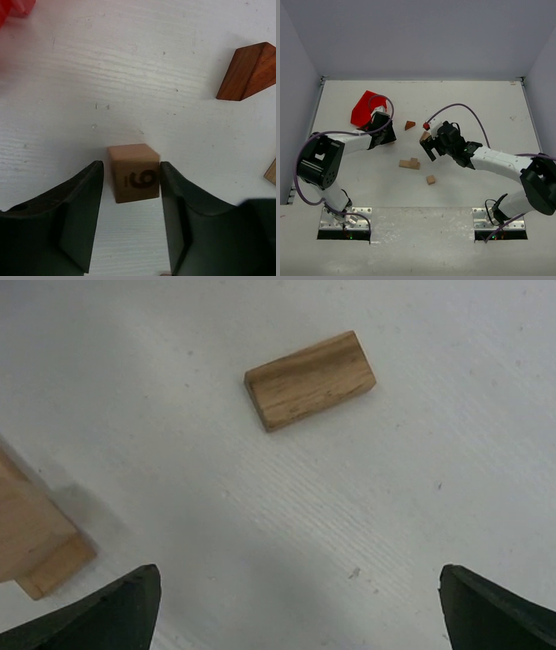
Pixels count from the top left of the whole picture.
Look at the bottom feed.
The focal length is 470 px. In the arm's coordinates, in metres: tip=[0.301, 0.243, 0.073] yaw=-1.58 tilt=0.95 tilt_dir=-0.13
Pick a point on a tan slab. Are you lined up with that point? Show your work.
Tan slab: pixel (310, 379)
Where the gripper would land, going straight down: (278, 555)
Error right in the picture ≈ 0.015 m
Error up in the picture ≈ 0.086 m
Picture right, in the arm's axes = (cos(yaw), sin(yaw)) = (cos(-1.58), sin(-1.58)) = (-0.009, -1.000)
Picture up, in the arm's axes = (-sin(yaw), cos(yaw)) = (1.000, -0.009)
Move = error right × picture right + error up × picture up = 0.015 × (-0.009, -1.000) + 0.086 × (1.000, -0.009) = (0.086, -0.016) m
Target = tip + move = (0.301, 0.243) + (0.086, -0.016) = (0.387, 0.227) m
Distance to move = √(0.086² + (-0.016)²) = 0.087 m
Lined up (within 0.02 m)? 0.087 ≥ 0.02, so no
